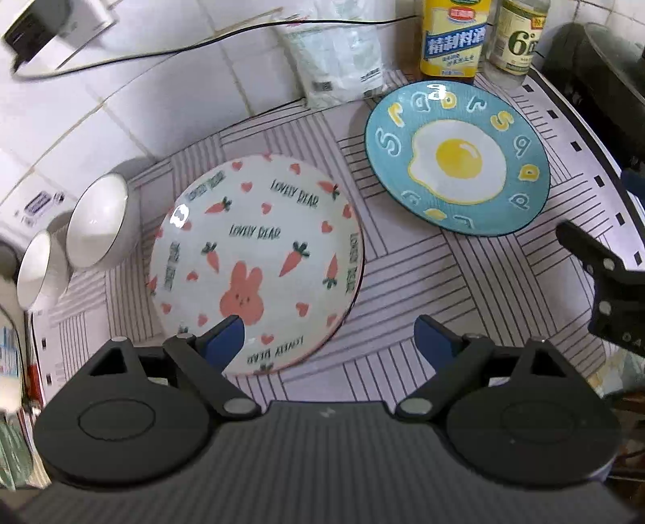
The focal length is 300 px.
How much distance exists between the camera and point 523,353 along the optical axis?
2.92 inches

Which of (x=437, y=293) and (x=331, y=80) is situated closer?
(x=437, y=293)

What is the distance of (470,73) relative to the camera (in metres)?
0.284

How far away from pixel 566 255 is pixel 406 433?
29.5 cm

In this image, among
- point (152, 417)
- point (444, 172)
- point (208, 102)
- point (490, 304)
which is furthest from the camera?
point (208, 102)

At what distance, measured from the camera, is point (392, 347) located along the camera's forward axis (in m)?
0.238

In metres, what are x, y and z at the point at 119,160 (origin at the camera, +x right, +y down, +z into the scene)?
(-0.277, -0.118, 0.322)

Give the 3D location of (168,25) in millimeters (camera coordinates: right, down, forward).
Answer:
(-153, -216, 202)

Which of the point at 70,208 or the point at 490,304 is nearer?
the point at 490,304

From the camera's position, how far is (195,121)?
1.081ft

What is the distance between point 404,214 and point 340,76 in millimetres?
158

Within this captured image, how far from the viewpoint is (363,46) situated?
0.257 meters

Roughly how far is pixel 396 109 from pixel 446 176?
0.093 metres

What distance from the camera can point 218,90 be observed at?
30.2cm

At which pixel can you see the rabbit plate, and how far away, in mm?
[258,262], 262 mm

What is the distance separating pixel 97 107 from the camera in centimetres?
23.9

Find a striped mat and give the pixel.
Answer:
(476, 282)

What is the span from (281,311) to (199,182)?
149 mm

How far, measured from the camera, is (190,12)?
20.0cm
